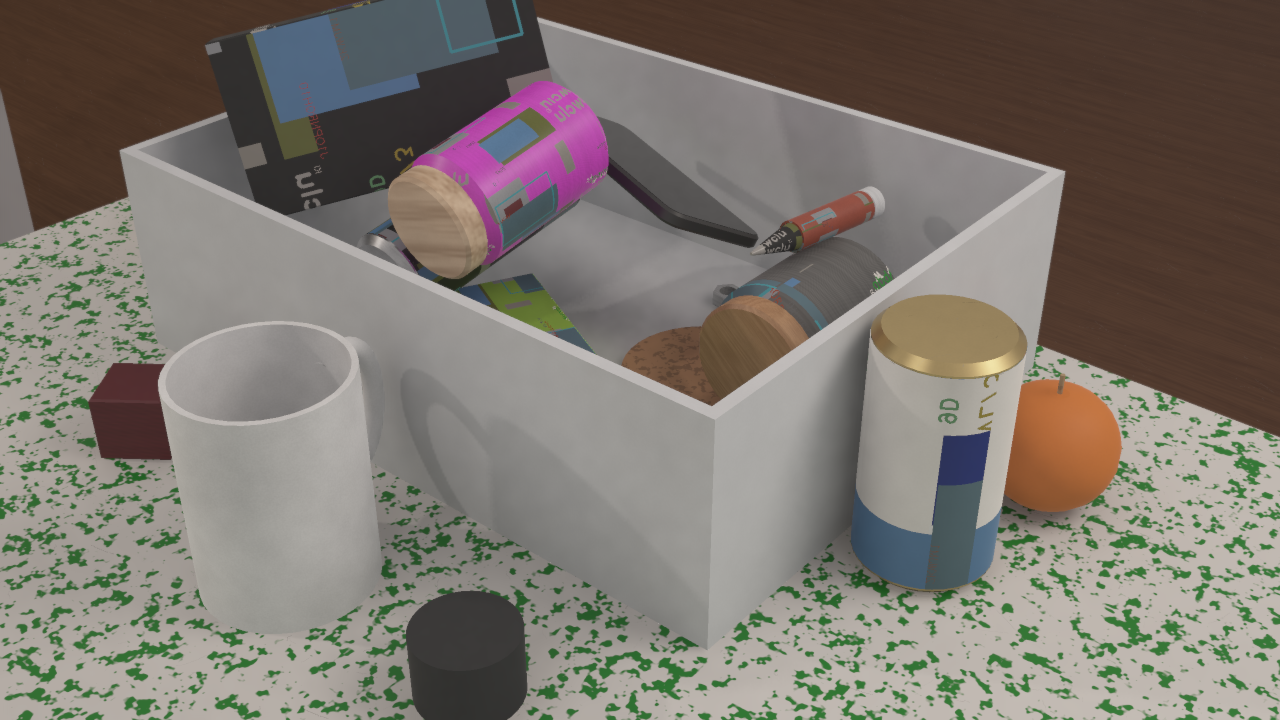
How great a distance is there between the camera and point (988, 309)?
2.129ft

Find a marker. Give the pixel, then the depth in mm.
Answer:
[824, 222], 788 mm

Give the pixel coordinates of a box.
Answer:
(367, 90)

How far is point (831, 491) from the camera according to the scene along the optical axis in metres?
0.686

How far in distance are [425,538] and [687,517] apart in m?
0.154

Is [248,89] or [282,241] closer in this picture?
[282,241]

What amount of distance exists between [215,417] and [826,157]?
15.13 inches

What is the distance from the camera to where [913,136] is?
2.688 feet

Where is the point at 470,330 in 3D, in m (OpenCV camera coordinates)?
(-0.075, -0.013, 0.659)

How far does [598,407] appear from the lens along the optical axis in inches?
24.53

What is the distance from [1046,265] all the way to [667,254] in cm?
24.9

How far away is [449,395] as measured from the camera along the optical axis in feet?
2.265

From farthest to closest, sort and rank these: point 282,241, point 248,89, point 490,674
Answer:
1. point 248,89
2. point 282,241
3. point 490,674

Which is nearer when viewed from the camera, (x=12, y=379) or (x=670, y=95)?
(x=12, y=379)

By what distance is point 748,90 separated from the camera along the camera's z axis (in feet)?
2.891

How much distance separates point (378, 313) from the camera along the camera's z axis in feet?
2.299

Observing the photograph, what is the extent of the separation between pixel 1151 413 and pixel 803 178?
238 millimetres

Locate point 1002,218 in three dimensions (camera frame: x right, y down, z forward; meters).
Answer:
(0.178, -0.069, 0.732)

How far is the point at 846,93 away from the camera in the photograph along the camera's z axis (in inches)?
111.26
